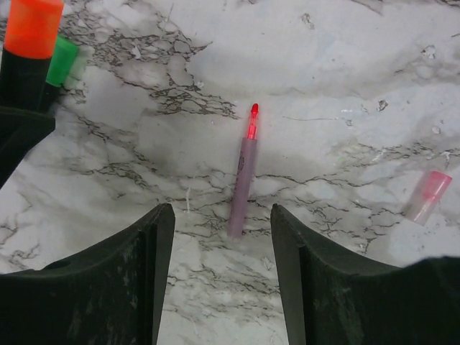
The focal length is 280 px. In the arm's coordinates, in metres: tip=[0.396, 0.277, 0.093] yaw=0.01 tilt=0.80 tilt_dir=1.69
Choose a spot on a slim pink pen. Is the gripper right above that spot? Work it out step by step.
Slim pink pen: pixel (246, 163)
Going straight down, the gripper lands at: (234, 193)
Offset right in the picture ~ 0.009 m
Offset up in the picture ~ 0.023 m
Picture right, in the arm's axes = (cos(yaw), sin(yaw)) = (cos(0.01), sin(0.01)) = (1.000, 0.010)
Picture up, in the arm's axes = (-sin(yaw), cos(yaw)) = (-0.010, 1.000)
Move = offset right * picture right + offset up * picture up = 0.009 * (1.000, 0.010) + 0.023 * (-0.010, 1.000) = (0.009, 0.023) m
Goal = tip + move = (0.396, 0.277) + (0.009, 0.023) = (0.405, 0.300) m
Distance to move = sqrt(0.009**2 + 0.023**2) = 0.025 m
Lined up (within 0.02 m)? 0.025 >= 0.02, so no
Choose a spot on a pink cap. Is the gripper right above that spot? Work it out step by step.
Pink cap: pixel (435, 183)
Going straight down, the gripper lands at: (234, 193)
Offset right in the picture ~ 0.145 m
Offset up in the picture ~ 0.006 m
Picture right, in the arm's axes = (cos(yaw), sin(yaw)) = (cos(0.01), sin(0.01)) = (1.000, 0.010)
Picture up, in the arm's axes = (-sin(yaw), cos(yaw)) = (-0.010, 1.000)
Move = offset right * picture right + offset up * picture up = 0.145 * (1.000, 0.010) + 0.006 * (-0.010, 1.000) = (0.145, 0.007) m
Goal = tip + move = (0.396, 0.277) + (0.145, 0.007) = (0.541, 0.284) m
Distance to move = sqrt(0.145**2 + 0.007**2) = 0.145 m
Lined up (within 0.02 m)? 0.145 >= 0.02, so no
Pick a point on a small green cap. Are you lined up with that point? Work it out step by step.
Small green cap: pixel (66, 50)
Going straight down, the gripper lands at: (234, 193)
Offset right in the picture ~ -0.121 m
Offset up in the picture ~ 0.109 m
Picture right, in the arm's axes = (cos(yaw), sin(yaw)) = (cos(0.01), sin(0.01)) = (1.000, 0.010)
Picture up, in the arm's axes = (-sin(yaw), cos(yaw)) = (-0.010, 1.000)
Move = offset right * picture right + offset up * picture up = -0.121 * (1.000, 0.010) + 0.109 * (-0.010, 1.000) = (-0.122, 0.108) m
Goal = tip + move = (0.396, 0.277) + (-0.122, 0.108) = (0.274, 0.385) m
Distance to move = sqrt((-0.122)**2 + 0.108**2) = 0.163 m
Lined up (within 0.02 m)? 0.163 >= 0.02, so no
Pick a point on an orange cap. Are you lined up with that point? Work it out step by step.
Orange cap: pixel (32, 26)
Going straight down, the gripper lands at: (234, 193)
Offset right in the picture ~ -0.101 m
Offset up in the picture ~ 0.102 m
Picture right, in the arm's axes = (cos(yaw), sin(yaw)) = (cos(0.01), sin(0.01)) = (1.000, 0.010)
Picture up, in the arm's axes = (-sin(yaw), cos(yaw)) = (-0.010, 1.000)
Move = offset right * picture right + offset up * picture up = -0.101 * (1.000, 0.010) + 0.102 * (-0.010, 1.000) = (-0.102, 0.101) m
Goal = tip + move = (0.396, 0.277) + (-0.102, 0.101) = (0.294, 0.378) m
Distance to move = sqrt((-0.102)**2 + 0.101**2) = 0.144 m
Lined up (within 0.02 m)? 0.144 >= 0.02, so no
